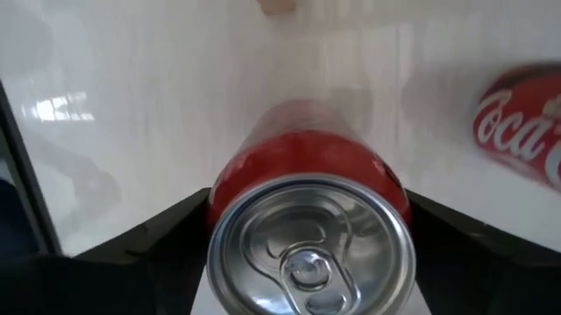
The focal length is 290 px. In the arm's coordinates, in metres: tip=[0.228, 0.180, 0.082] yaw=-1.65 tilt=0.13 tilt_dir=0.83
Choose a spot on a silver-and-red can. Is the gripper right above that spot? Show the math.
Silver-and-red can: pixel (312, 253)
Spot straight below the gripper: (307, 204)
Offset right in the image ≈ 0.002 m
Offset up in the image ≈ 0.003 m
Image right, in the arm's axes = (cos(yaw), sin(yaw)) = (cos(-1.65), sin(-1.65)) = (-0.079, -0.997)
Image up, in the arm's axes = (-sin(yaw), cos(yaw)) = (0.997, -0.079)
Move = offset right × image right + offset up × image up = 0.002 × (-0.079, -0.997) + 0.003 × (0.997, -0.079) = (0.003, -0.002) m
New position = tip + move = (0.228, 0.180) + (0.003, -0.002) = (0.231, 0.178) m
Distance to move = √(0.003² + (-0.002)²) = 0.004 m
Lined up (within 0.02 m)? 0.004 < 0.02, so yes
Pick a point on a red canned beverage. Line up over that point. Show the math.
Red canned beverage: pixel (517, 122)
Spot straight below the gripper: (307, 204)
Offset right in the image ≈ 0.102 m
Offset up in the image ≈ 0.026 m
Image right, in the arm's axes = (cos(yaw), sin(yaw)) = (cos(-1.65), sin(-1.65)) = (-0.079, -0.997)
Image up, in the arm's axes = (-sin(yaw), cos(yaw)) = (0.997, -0.079)
Move = offset right × image right + offset up × image up = 0.102 × (-0.079, -0.997) + 0.026 × (0.997, -0.079) = (0.018, -0.104) m
New position = tip + move = (0.228, 0.180) + (0.018, -0.104) = (0.246, 0.076) m
Distance to move = √(0.018² + (-0.104)²) = 0.106 m
Lined up already (within 0.02 m)? 0.106 ≥ 0.02, so no
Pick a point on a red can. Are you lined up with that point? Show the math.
Red can: pixel (302, 141)
Spot straight below the gripper: (307, 204)
Offset right in the image ≈ -0.001 m
Offset up in the image ≈ 0.030 m
Image right, in the arm's axes = (cos(yaw), sin(yaw)) = (cos(-1.65), sin(-1.65)) = (-0.079, -0.997)
Image up, in the arm's axes = (-sin(yaw), cos(yaw)) = (0.997, -0.079)
Move = offset right × image right + offset up × image up = -0.001 × (-0.079, -0.997) + 0.030 × (0.997, -0.079) = (0.030, -0.001) m
New position = tip + move = (0.228, 0.180) + (0.030, -0.001) = (0.258, 0.179) m
Distance to move = √(0.030² + (-0.001)²) = 0.030 m
Lined up (within 0.02 m)? 0.030 ≥ 0.02, so no
